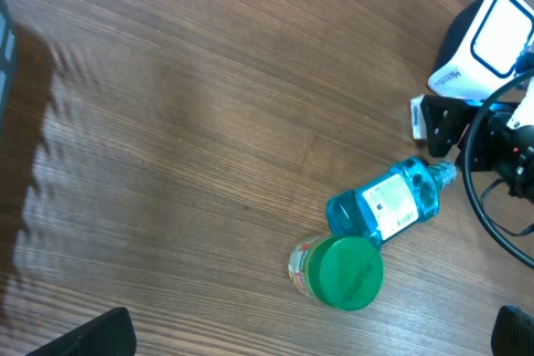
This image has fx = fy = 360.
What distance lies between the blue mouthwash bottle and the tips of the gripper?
30.1 cm
